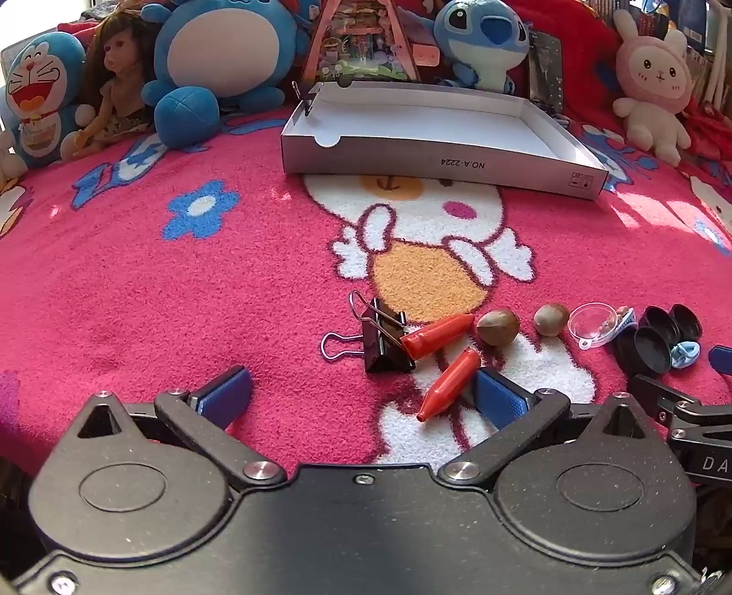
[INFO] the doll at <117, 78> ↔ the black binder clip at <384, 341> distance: 54 cm
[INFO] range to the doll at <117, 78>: 33 cm
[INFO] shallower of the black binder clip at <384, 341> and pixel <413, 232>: the black binder clip at <384, 341>
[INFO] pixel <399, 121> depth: 37 cm
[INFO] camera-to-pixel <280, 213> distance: 24 cm
